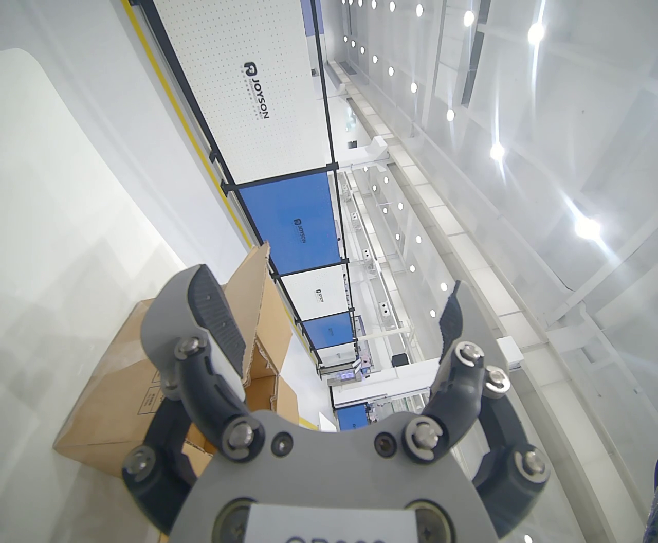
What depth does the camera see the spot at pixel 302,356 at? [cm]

about 487 cm

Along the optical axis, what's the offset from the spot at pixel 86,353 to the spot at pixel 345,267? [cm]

about 337 cm

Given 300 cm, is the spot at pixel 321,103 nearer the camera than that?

yes

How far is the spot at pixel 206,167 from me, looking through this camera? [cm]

about 216 cm

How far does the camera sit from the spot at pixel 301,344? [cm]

about 498 cm

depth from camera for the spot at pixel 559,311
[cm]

about 655 cm

